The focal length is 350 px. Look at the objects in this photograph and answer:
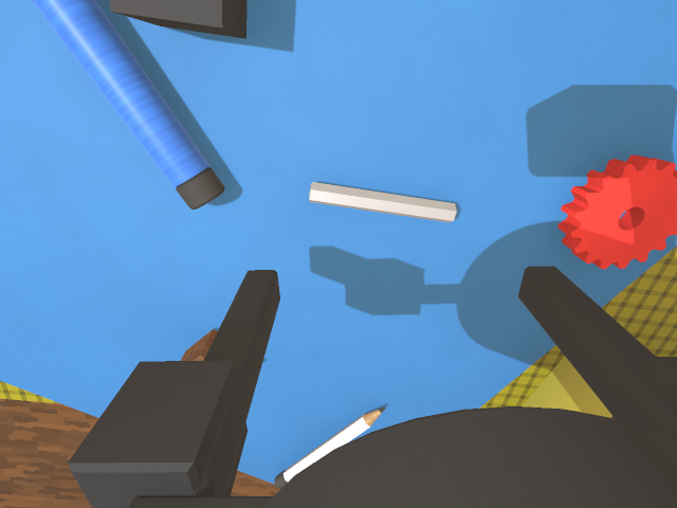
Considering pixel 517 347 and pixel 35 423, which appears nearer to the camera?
pixel 517 347

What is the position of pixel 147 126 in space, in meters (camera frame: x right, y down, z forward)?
(-0.068, -0.045, 0.125)

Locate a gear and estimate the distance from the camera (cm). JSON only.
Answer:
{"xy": [610, 200], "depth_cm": 14.5}

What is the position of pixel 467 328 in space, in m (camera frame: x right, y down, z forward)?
(0.068, 0.040, 0.187)

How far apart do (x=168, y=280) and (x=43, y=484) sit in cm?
170.3

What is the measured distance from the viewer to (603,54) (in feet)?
0.428

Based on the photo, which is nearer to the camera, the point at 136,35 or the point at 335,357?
the point at 136,35

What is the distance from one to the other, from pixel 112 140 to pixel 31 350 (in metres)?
0.133

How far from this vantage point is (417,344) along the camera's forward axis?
191mm

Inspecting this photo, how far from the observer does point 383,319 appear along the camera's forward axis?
0.183 m

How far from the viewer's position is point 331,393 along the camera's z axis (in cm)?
20.7

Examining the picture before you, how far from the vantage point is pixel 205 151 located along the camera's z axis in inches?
5.69

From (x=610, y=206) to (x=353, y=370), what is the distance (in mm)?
146

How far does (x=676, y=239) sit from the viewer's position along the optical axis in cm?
16.5

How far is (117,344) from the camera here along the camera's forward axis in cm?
18.9

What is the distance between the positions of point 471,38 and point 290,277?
12.3cm

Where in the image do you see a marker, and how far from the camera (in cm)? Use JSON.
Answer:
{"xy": [132, 96], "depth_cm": 12.1}

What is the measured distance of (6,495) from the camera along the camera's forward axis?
131.1 cm

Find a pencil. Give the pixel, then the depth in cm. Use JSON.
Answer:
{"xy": [329, 445], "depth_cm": 21.9}

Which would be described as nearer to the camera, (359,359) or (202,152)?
(202,152)
